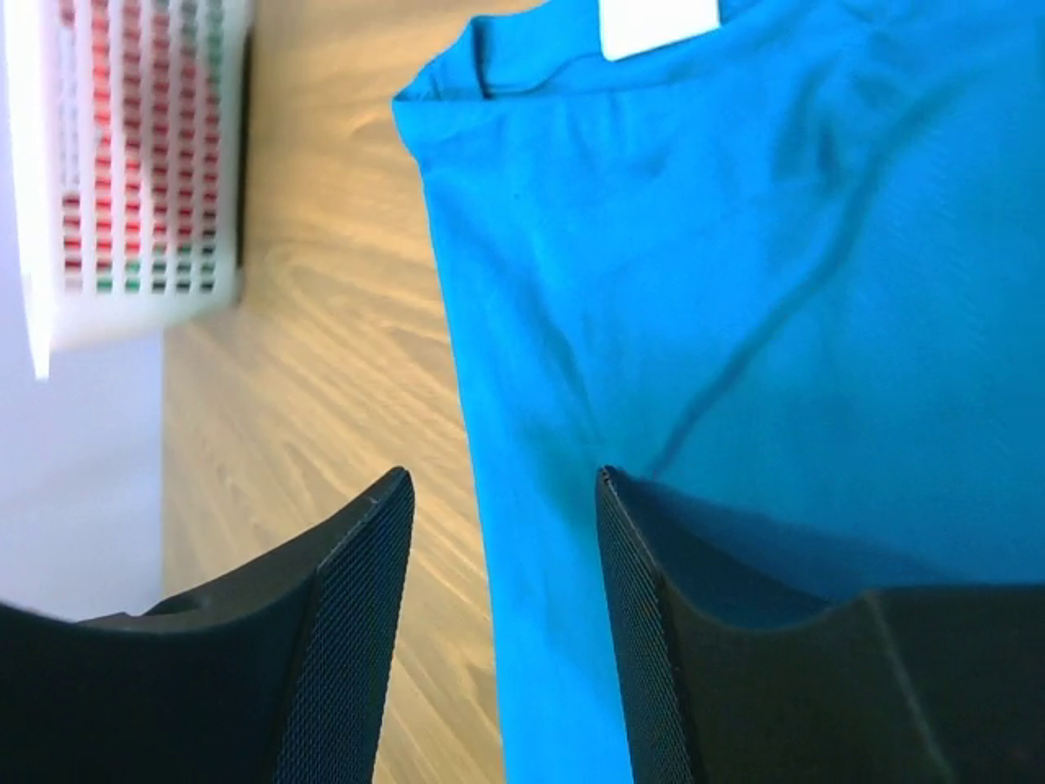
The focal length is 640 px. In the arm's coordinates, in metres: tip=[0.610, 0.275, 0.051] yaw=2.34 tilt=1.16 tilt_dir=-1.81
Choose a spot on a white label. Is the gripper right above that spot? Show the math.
White label: at (632, 25)
Going straight down, the gripper lands at: (568, 473)
Error right in the picture ≈ 0.027 m
Error up in the picture ≈ 0.100 m
Picture right, in the arm's axes = (cos(yaw), sin(yaw)) = (cos(2.34), sin(2.34)) = (-0.696, 0.718)
Picture up, in the arm's axes = (-sin(yaw), cos(yaw)) = (-0.718, -0.696)
Move = error right × picture right + error up × picture up = 0.027 × (-0.696, 0.718) + 0.100 × (-0.718, -0.696) = (-0.091, -0.050) m
Goal = tip + move = (0.610, 0.275) + (-0.091, -0.050) = (0.519, 0.225) m
Distance to move = √((-0.091)² + (-0.050)²) = 0.104 m
Lined up (within 0.02 m)? 0.104 ≥ 0.02, so no
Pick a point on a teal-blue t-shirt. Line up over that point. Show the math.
Teal-blue t-shirt: at (742, 253)
Going straight down, the gripper lands at: (568, 473)
Error right in the picture ≈ 0.052 m
Error up in the picture ≈ 0.045 m
Picture right, in the arm's axes = (cos(yaw), sin(yaw)) = (cos(2.34), sin(2.34)) = (-0.696, 0.718)
Picture up, in the arm's axes = (-sin(yaw), cos(yaw)) = (-0.718, -0.696)
Move = error right × picture right + error up × picture up = 0.052 × (-0.696, 0.718) + 0.045 × (-0.718, -0.696) = (-0.069, 0.006) m
Goal = tip + move = (0.610, 0.275) + (-0.069, 0.006) = (0.541, 0.281) m
Distance to move = √((-0.069)² + 0.006²) = 0.069 m
Already lined up (within 0.02 m)? 0.069 ≥ 0.02, so no
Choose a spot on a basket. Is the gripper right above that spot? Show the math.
Basket: at (124, 89)
Going straight down, the gripper lands at: (568, 473)
Error right in the picture ≈ -0.244 m
Error up in the picture ≈ 0.175 m
Picture right, in the arm's axes = (cos(yaw), sin(yaw)) = (cos(2.34), sin(2.34)) = (-0.696, 0.718)
Picture up, in the arm's axes = (-sin(yaw), cos(yaw)) = (-0.718, -0.696)
Move = error right × picture right + error up × picture up = -0.244 × (-0.696, 0.718) + 0.175 × (-0.718, -0.696) = (0.044, -0.297) m
Goal = tip + move = (0.610, 0.275) + (0.044, -0.297) = (0.654, -0.022) m
Distance to move = √(0.044² + (-0.297)²) = 0.300 m
Lined up (within 0.02 m)? 0.300 ≥ 0.02, so no
